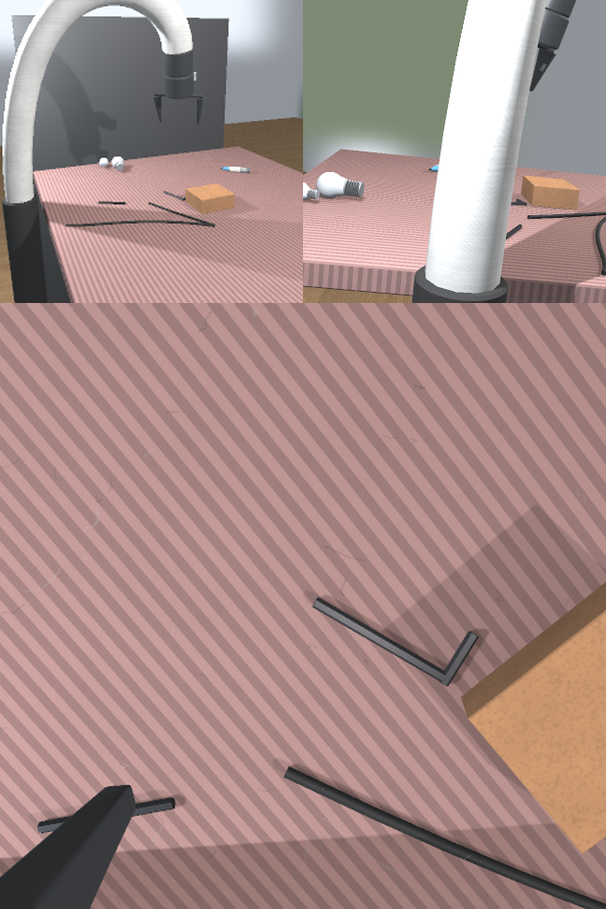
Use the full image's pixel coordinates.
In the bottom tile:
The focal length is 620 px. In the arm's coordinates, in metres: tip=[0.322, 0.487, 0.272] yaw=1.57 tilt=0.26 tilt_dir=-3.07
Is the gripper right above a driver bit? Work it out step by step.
Driver bit: at (140, 811)
Spot straight below the gripper: (404, 619)
Offset right in the picture ≈ -0.143 m
Offset up in the picture ≈ -0.096 m
Picture right, in the arm's axes = (cos(yaw), sin(yaw)) = (cos(1.57), sin(1.57)) = (0.001, 1.000)
Picture up, in the arm's axes = (-sin(yaw), cos(yaw)) = (-1.000, 0.001)
Move = offset right × picture right + offset up × picture up = -0.143 × (0.001, 1.000) + (-0.096) × (-1.000, 0.001) = (0.096, -0.143) m
New position = tip + move = (0.322, 0.487) + (0.096, -0.143) = (0.418, 0.344) m
Distance to move = √(0.096² + (-0.143)²) = 0.172 m
Lined up (within 0.02 m)? 0.172 ≥ 0.02, so no
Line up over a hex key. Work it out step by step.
Hex key: at (399, 649)
Spot straight below the gripper: (404, 619)
Offset right in the picture ≈ -0.003 m
Offset up in the picture ≈ -0.015 m
Picture right, in the arm's axes = (cos(yaw), sin(yaw)) = (cos(1.57), sin(1.57)) = (0.001, 1.000)
Picture up, in the arm's axes = (-sin(yaw), cos(yaw)) = (-1.000, 0.001)
Move = offset right × picture right + offset up × picture up = -0.003 × (0.001, 1.000) + (-0.015) × (-1.000, 0.001) = (0.015, -0.003) m
New position = tip + move = (0.322, 0.487) + (0.015, -0.003) = (0.337, 0.484) m
Distance to move = √(0.015² + (-0.003)²) = 0.015 m
Lined up before moving (within 0.02 m)? 0.015 < 0.02, so yes
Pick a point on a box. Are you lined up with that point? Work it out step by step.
Box: at (604, 711)
Spot straight below the gripper: (404, 619)
Offset right in the picture ≈ 0.088 m
Offset up in the picture ≈ -0.040 m
Picture right, in the arm's axes = (cos(yaw), sin(yaw)) = (cos(1.57), sin(1.57)) = (0.001, 1.000)
Picture up, in the arm's axes = (-sin(yaw), cos(yaw)) = (-1.000, 0.001)
Move = offset right × picture right + offset up × picture up = 0.088 × (0.001, 1.000) + (-0.040) × (-1.000, 0.001) = (0.040, 0.088) m
New position = tip + move = (0.322, 0.487) + (0.040, 0.088) = (0.362, 0.575) m
Distance to move = √(0.040² + 0.088²) = 0.097 m
Lined up (within 0.02 m)? 0.097 ≥ 0.02, so no
